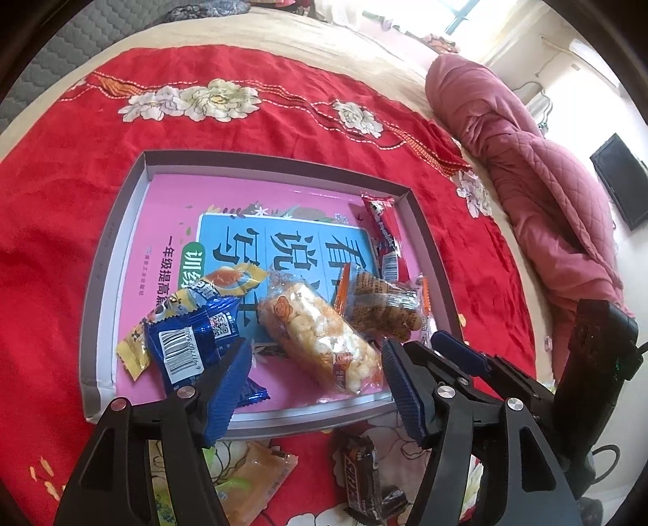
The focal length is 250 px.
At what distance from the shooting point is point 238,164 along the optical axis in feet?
0.706

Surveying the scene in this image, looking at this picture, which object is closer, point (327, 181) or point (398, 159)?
point (327, 181)

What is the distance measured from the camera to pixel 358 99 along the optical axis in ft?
1.267

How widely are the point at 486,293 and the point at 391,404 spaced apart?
0.243m

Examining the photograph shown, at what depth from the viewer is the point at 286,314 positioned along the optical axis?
140mm

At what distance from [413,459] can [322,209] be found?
0.259 m

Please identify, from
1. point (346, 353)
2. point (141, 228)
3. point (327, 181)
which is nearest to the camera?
point (346, 353)

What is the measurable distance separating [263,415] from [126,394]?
0.319 ft

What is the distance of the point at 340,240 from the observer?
240mm

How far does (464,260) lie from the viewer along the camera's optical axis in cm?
30.7

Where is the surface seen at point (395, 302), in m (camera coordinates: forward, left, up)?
(0.182, -0.057, -0.019)

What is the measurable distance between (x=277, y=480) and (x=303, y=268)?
0.169m

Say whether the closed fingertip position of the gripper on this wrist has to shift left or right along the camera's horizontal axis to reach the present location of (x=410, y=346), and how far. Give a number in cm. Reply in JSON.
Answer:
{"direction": "right", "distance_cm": 6.2}

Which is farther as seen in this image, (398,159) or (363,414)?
(398,159)

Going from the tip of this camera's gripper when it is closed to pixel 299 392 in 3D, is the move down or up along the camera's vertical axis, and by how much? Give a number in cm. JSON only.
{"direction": "down", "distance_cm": 4.8}

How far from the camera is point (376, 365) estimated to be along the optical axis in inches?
5.83

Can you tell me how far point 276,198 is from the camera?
233 millimetres

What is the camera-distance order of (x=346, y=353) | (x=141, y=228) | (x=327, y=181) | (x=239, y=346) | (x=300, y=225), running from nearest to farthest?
1. (x=239, y=346)
2. (x=346, y=353)
3. (x=141, y=228)
4. (x=300, y=225)
5. (x=327, y=181)

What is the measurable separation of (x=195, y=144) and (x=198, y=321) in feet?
0.701

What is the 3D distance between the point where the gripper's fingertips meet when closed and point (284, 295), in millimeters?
34

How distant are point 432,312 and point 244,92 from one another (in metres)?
0.391

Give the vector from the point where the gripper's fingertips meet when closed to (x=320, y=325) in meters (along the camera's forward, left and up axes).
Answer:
(0.014, -0.001, 0.007)

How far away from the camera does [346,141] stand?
0.309 meters

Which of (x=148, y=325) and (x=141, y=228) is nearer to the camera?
(x=148, y=325)

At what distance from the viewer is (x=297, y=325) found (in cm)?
14.0

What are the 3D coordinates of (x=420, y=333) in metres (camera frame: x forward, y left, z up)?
(0.185, -0.081, -0.045)

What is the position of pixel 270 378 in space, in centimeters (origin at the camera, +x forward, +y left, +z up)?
(16.3, 3.4, -7.1)
